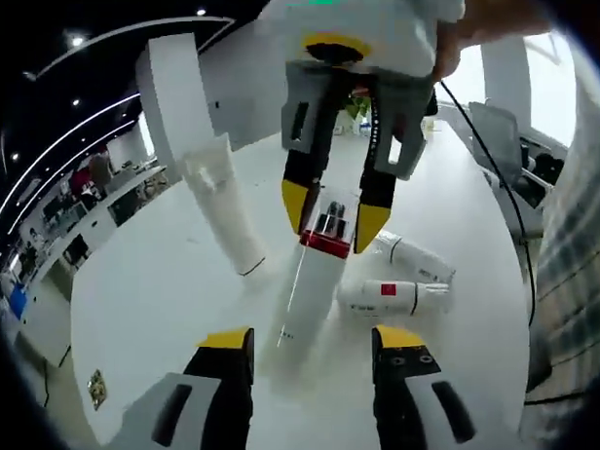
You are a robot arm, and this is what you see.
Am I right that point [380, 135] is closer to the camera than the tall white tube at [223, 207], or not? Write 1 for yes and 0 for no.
1
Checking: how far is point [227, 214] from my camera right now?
0.196 metres
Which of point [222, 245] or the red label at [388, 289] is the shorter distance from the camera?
The red label at [388, 289]
